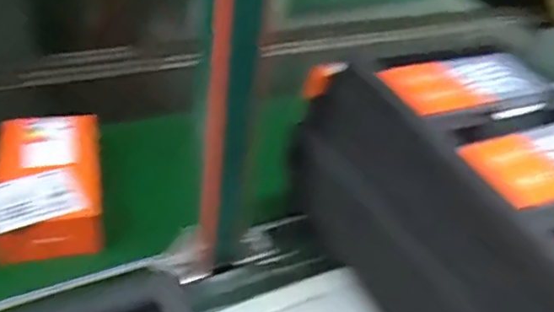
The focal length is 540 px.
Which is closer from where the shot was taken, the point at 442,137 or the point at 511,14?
the point at 442,137

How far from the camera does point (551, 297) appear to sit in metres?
0.401

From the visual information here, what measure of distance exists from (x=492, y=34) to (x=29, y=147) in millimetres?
1390

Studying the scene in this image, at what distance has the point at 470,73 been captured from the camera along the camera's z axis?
1.829 feet

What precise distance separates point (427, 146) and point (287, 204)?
24.2 centimetres

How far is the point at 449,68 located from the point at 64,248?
0.434 meters

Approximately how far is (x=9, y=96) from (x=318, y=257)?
22.26 inches

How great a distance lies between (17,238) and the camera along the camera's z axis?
517 mm

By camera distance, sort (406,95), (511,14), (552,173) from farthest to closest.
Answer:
(511,14) → (406,95) → (552,173)

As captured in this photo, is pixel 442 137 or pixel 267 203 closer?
pixel 442 137

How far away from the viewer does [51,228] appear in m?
0.532

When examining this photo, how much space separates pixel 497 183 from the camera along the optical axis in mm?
436

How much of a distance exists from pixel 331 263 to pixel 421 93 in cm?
21.6

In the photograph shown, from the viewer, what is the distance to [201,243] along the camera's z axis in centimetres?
53.2

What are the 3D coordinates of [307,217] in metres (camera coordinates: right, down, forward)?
(0.036, 0.072, 0.641)

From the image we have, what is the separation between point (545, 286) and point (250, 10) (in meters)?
0.302

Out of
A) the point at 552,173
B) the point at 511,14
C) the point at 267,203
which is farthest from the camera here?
the point at 511,14

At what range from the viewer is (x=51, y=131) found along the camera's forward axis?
0.649 meters

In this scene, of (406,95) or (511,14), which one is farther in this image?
(511,14)

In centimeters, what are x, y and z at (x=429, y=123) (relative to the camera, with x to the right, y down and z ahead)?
(13.5, -2.9, 47.9)

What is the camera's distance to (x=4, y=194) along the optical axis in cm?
54.4

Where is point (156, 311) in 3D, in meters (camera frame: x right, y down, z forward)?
(-0.085, 0.110, 0.388)

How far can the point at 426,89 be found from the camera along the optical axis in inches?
20.65
